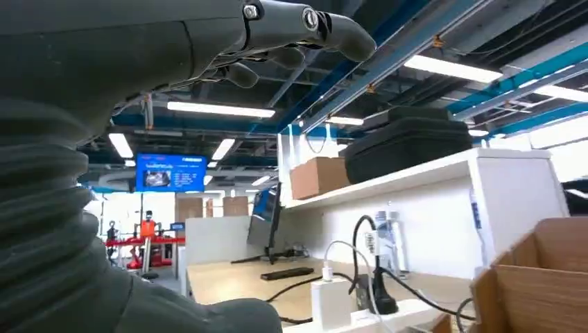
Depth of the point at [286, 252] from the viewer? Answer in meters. ~1.494 meters
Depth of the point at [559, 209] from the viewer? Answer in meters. ~0.525 meters
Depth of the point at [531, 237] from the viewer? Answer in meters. ~0.230 meters
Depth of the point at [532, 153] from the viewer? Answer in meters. ~0.532 meters
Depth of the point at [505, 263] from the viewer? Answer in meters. ~0.215 meters
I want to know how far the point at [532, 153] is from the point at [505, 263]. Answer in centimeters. ~42.9 centimeters
